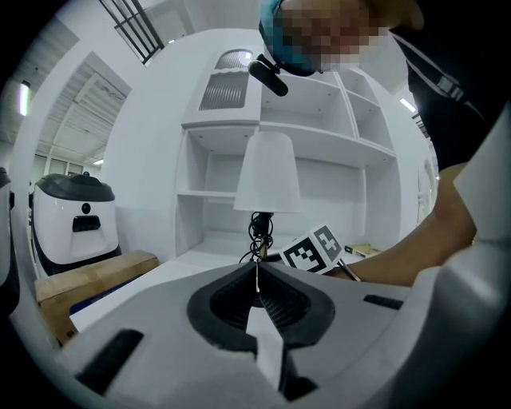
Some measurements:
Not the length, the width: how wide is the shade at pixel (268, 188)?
11.2 cm.

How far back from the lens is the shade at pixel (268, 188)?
21.2 cm.

